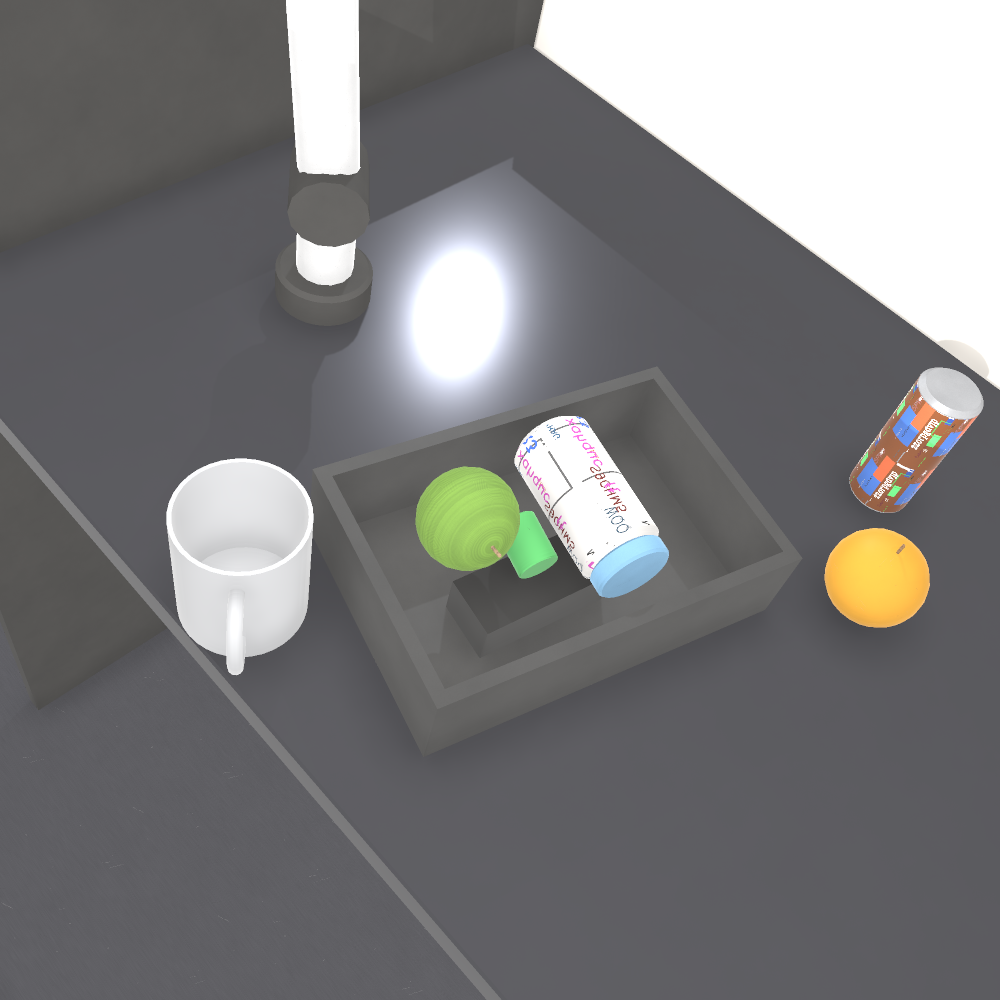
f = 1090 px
Estimate the distance between the camera and the mug at <240, 537>.
a. 145.7 cm
b. 79.1 cm
=> b. 79.1 cm
Estimate the distance between the camera and the block at <517, 601>.
a. 77.4 cm
b. 55.1 cm
=> a. 77.4 cm
Estimate the distance between the camera and the jar at <591, 506>.
a. 76.1 cm
b. 164.2 cm
c. 354.5 cm
d. 35.2 cm
=> a. 76.1 cm
Estimate the distance between the camera and the can at <916, 439>.
a. 86.1 cm
b. 50.2 cm
=> a. 86.1 cm
Estimate the distance between the camera and the surface at <380, 258>.
a. 165.6 cm
b. 101.5 cm
=> b. 101.5 cm
Estimate the distance between the camera and the surface at <646, 499>.
a. 89.6 cm
b. 22.8 cm
c. 56.8 cm
d. 36.0 cm
=> a. 89.6 cm
Checking: how far is the surface at <498, 473> from my camera right now?
a. 641.2 cm
b. 170.3 cm
c. 87.8 cm
d. 330.4 cm
=> c. 87.8 cm
Given the surface at <314, 308> and the surface at <657, 639>, return the one farther from the camera.
a. the surface at <657, 639>
b. the surface at <314, 308>
=> b. the surface at <314, 308>
